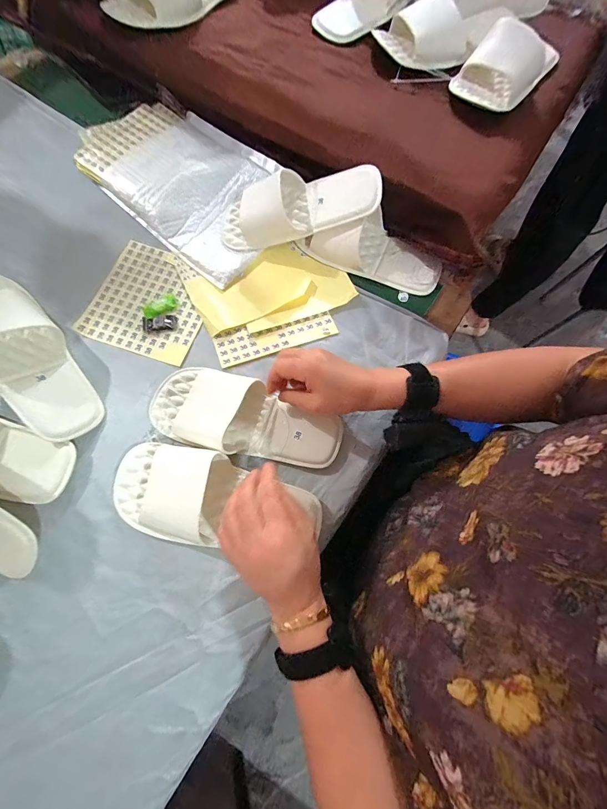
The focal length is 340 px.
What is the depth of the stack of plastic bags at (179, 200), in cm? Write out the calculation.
Edges: (115, 162), (248, 267)
Real size parallel to the image plane ~ 26.8 cm
Size in the image = sqrt((248 - 115)**2 + (267 - 162)**2) = 169 px
Distance = focal length * real size / size in the image = 340 * 26.8 / 169 = 53.9 cm
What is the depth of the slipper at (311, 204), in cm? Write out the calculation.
Edges: (224, 222), (382, 181)
Real size parallel to the image plane ~ 22.9 cm
Size in the image = sqrt((382 - 224)**2 + (222 - 181)**2) = 163 px
Distance = focal length * real size / size in the image = 340 * 22.9 / 163 = 47.8 cm
